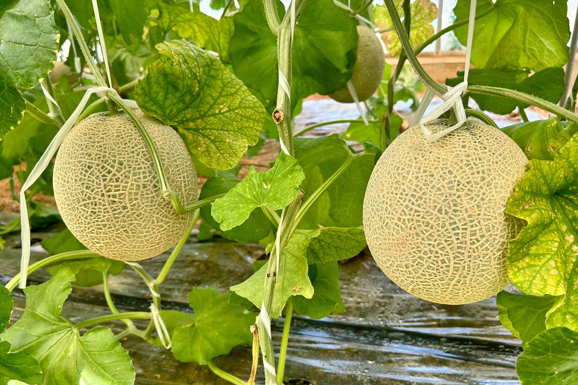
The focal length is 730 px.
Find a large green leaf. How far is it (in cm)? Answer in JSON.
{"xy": [202, 103], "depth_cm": 64.3}
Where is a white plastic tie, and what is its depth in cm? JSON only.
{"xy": [37, 175], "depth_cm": 59.3}
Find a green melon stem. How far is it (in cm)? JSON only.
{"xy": [52, 261], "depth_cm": 72.3}
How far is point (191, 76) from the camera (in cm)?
61.8
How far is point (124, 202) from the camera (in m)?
0.592
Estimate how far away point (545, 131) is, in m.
0.597
